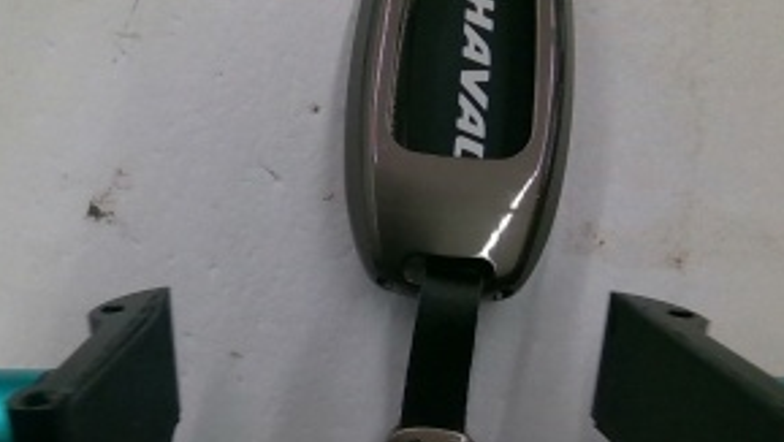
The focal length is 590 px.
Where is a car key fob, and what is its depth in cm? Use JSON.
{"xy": [462, 55], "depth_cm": 10.9}
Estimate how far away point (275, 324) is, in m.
0.122
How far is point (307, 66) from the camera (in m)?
0.129
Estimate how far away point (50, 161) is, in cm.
13.1
